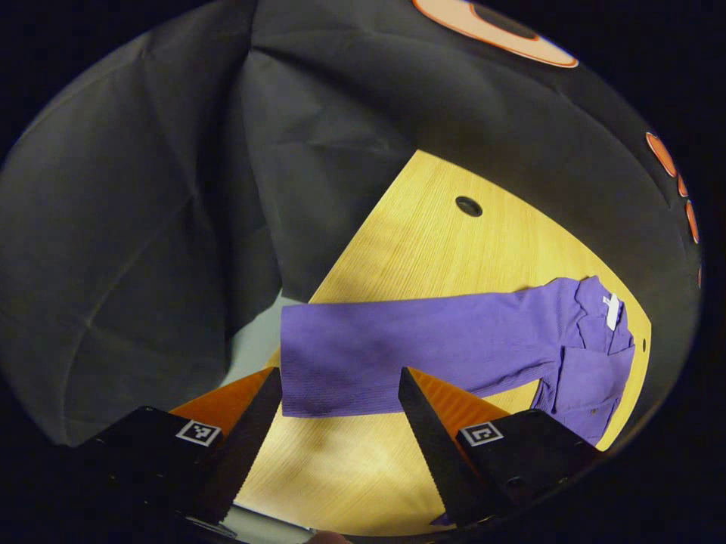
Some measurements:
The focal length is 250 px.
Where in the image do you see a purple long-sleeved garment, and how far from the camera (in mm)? column 459, row 340, 244 mm
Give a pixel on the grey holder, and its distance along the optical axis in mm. not visible
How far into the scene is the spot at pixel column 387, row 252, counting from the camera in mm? 296 mm
